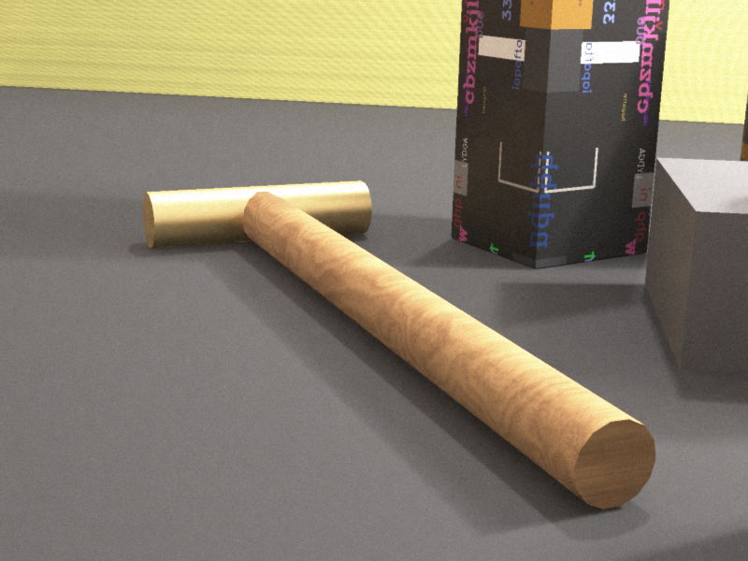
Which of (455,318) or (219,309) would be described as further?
(219,309)

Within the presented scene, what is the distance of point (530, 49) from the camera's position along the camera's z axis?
0.517 meters

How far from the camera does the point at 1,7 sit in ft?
3.841

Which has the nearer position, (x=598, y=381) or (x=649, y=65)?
(x=598, y=381)

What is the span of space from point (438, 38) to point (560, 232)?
59.0 cm

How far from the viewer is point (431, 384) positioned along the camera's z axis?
0.386 m

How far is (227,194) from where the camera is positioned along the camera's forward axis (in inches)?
21.94

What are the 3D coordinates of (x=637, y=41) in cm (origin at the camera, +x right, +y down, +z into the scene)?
(12.1, -11.0, 53.1)

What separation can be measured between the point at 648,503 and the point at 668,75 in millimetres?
811

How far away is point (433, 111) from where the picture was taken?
1.076 meters

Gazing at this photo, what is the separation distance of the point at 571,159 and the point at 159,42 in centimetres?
71.2

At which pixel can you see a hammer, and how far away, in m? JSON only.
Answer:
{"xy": [420, 328], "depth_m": 0.378}

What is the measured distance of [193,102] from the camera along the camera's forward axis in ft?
3.604

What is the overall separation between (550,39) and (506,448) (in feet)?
0.758

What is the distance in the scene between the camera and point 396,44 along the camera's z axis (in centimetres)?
109.7

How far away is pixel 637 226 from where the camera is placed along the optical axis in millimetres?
560

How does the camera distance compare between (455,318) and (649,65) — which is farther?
(649,65)

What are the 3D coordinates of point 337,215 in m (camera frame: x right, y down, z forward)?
(-0.018, -0.032, 0.574)
